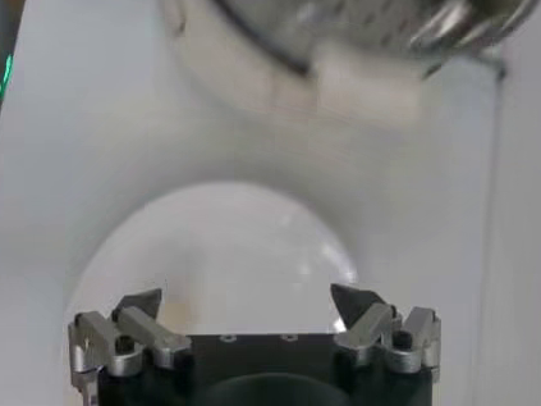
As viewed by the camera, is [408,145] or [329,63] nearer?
[329,63]

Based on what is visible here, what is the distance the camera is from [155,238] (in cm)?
40.2

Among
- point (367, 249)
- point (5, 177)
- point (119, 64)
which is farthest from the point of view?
point (367, 249)

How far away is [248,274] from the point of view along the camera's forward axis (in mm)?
448

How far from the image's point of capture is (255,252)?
45.1 cm

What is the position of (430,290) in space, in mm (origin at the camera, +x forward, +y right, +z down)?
(542, 196, 108)

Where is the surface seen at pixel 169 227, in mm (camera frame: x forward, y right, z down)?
(407, -100, 24)

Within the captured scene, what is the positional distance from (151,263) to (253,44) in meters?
0.227

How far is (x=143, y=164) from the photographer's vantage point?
0.419 meters

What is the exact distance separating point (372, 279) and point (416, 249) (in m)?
0.073

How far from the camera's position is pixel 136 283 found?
0.400m

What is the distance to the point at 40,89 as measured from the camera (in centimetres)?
38.6

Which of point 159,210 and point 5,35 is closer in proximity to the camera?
point 159,210

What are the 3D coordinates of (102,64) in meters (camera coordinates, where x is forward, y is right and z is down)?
(0.410, -0.170, -0.140)

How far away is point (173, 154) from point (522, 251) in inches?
17.24

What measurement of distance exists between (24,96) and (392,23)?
33.8 cm

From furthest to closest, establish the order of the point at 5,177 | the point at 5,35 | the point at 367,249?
the point at 5,35 → the point at 367,249 → the point at 5,177

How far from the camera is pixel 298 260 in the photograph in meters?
0.467

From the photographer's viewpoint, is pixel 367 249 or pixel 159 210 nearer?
pixel 159 210

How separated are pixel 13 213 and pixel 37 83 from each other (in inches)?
4.98

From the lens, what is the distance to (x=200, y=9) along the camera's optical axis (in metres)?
0.312

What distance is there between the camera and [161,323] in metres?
0.410

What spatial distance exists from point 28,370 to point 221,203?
239 mm
